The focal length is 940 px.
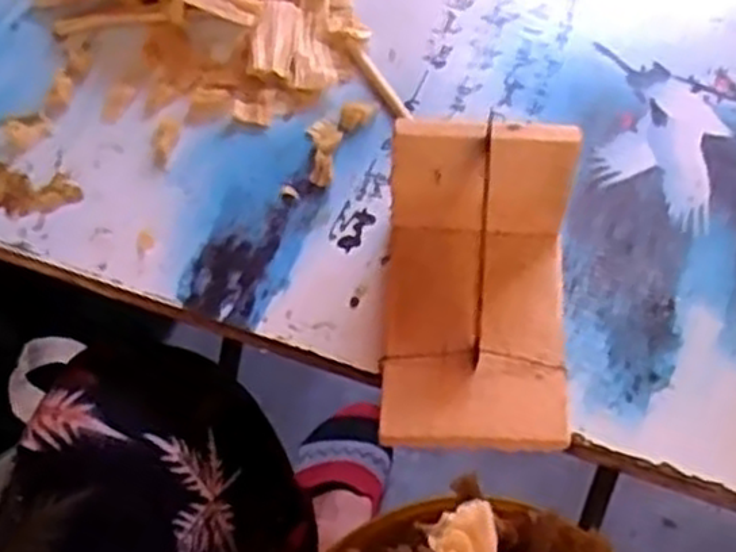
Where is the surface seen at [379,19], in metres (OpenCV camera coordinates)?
(0.006, -0.133, 0.487)

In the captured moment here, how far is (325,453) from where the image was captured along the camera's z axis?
83.5cm

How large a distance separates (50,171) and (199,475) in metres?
0.16

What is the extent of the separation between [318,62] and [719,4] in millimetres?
220

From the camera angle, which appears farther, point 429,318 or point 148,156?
point 148,156

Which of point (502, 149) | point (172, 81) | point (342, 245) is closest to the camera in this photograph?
point (502, 149)

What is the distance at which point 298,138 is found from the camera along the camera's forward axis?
17.61 inches

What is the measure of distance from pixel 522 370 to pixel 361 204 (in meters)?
0.11

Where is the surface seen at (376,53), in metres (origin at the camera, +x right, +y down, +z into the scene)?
(0.004, -0.112, 0.474)

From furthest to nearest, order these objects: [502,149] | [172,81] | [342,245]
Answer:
1. [172,81]
2. [342,245]
3. [502,149]

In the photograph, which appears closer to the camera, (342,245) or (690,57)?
(342,245)

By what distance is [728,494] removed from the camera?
35.6 centimetres

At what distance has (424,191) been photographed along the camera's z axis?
0.38 meters

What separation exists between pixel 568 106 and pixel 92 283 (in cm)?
24.0

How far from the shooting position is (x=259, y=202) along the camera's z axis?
1.399 ft

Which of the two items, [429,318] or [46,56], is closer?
[429,318]

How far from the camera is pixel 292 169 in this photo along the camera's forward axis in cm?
43.9

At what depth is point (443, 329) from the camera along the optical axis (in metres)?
0.38

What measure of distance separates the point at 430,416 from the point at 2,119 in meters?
0.25

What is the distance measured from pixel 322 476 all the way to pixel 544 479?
198 millimetres

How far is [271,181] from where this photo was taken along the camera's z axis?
43.4 cm

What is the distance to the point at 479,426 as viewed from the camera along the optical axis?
357mm

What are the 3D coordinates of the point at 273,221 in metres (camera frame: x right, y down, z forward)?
(-0.042, -0.024, 0.421)
